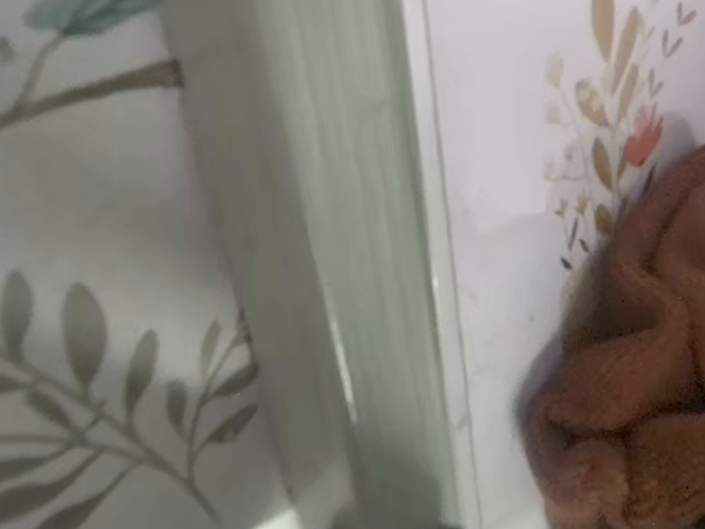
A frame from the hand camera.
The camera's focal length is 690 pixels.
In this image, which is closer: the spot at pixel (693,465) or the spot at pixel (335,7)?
spot at pixel (335,7)
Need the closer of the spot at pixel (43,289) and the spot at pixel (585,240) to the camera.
spot at pixel (43,289)
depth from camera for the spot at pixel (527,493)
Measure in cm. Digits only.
14.4
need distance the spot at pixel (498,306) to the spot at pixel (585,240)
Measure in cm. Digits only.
2.4
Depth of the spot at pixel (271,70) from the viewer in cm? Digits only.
6.5
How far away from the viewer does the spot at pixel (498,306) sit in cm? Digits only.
11.7
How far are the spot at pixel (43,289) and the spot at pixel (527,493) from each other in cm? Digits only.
10.5
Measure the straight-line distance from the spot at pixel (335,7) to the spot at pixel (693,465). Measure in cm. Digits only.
9.3
